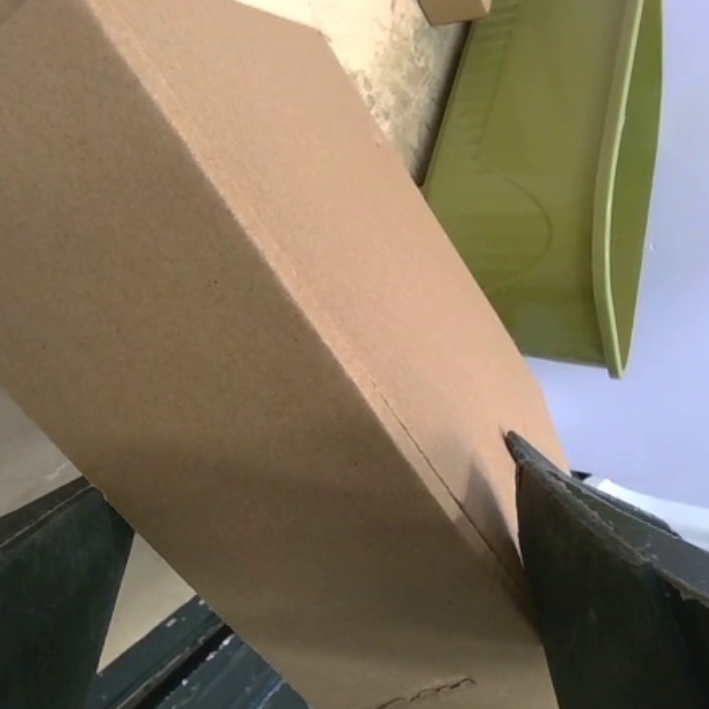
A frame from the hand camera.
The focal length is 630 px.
If the robot picked up the cardboard at pixel (137, 186) and carried it to the green bin at pixel (542, 171), would that object end up farther from the camera or closer to it than where it started?
Answer: farther
In terms of the image's left and right, which way does the cardboard at pixel (137, 186) go to reach the green bin at pixel (542, 171)?
Answer: right
